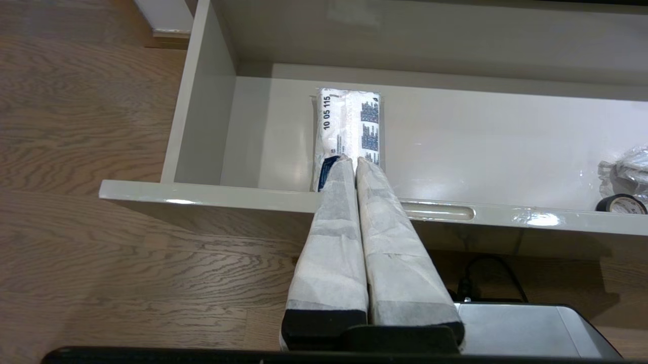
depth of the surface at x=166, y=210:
34.4 cm
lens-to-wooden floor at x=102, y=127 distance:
100.3 cm
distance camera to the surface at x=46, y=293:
86.9 cm
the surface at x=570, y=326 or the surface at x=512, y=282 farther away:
the surface at x=512, y=282
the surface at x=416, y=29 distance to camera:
48.1 cm
